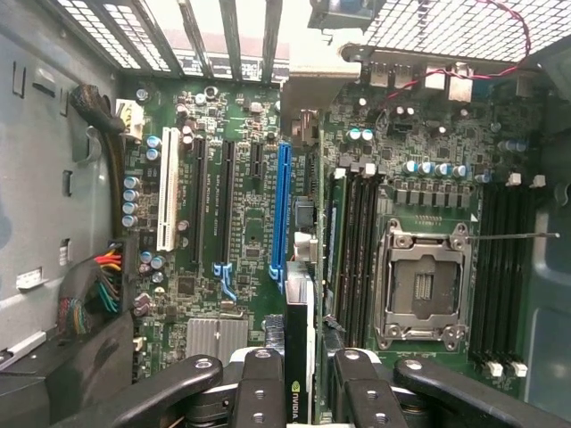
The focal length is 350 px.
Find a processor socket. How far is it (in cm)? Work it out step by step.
Location: (421, 296)
Opposite edges: (419, 340), (425, 234)
Size in pixels = √((425 - 419)² + (340 - 234)²) = 106 px
Actual size ≈ 8.3 cm
Distance = focal length · actual size / size in pixels = 350 · 8.3 / 106 = 27.4 cm
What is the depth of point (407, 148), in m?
0.270
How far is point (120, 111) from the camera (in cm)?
22.4
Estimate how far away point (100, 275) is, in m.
0.209
